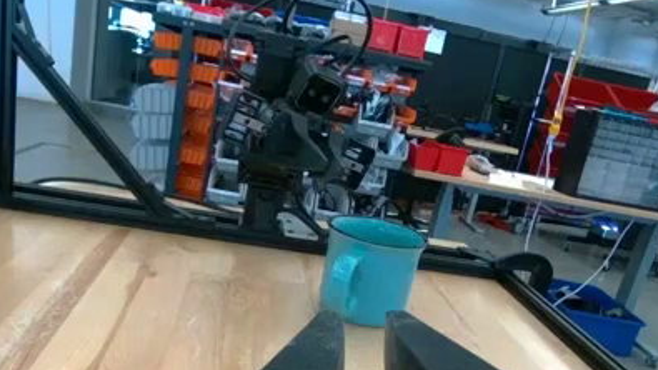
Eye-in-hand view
Is the teal mug still farther away than 0.2 m along the line the tool tip is pointing? (Y/N)
Y
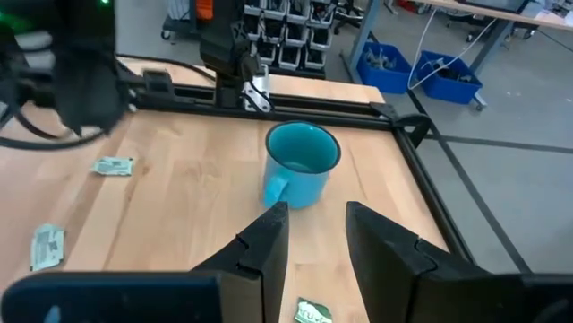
Is the mug still farther away than 0.2 m along the line the tool tip is pointing? (Y/N)
Y
